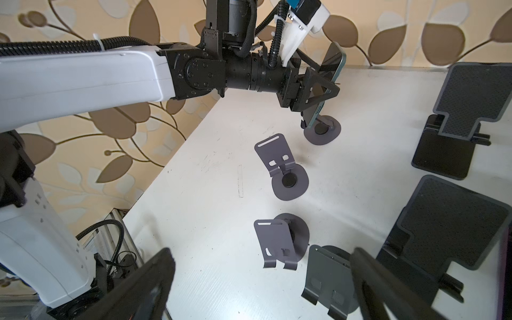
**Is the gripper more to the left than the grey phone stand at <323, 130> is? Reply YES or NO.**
YES

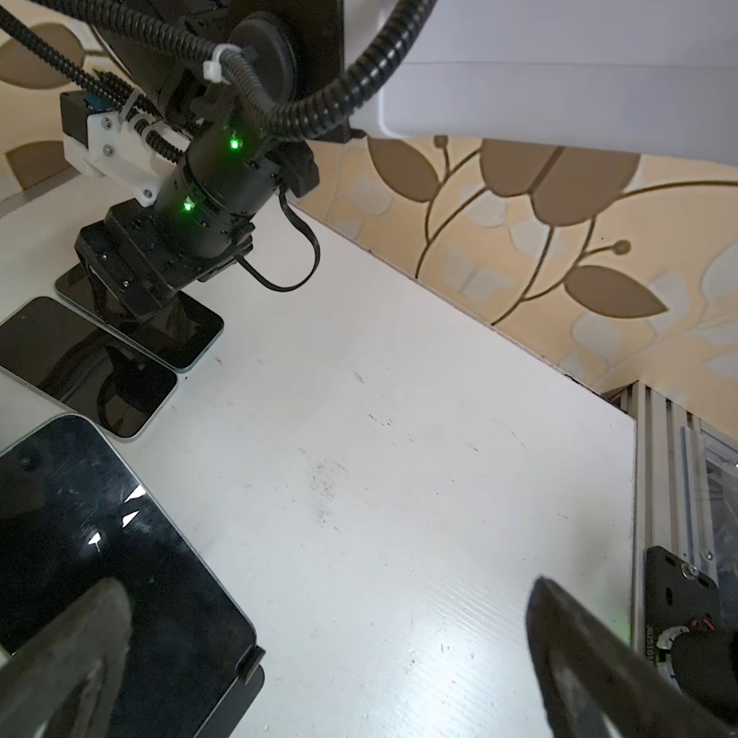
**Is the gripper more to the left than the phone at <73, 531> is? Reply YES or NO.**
NO

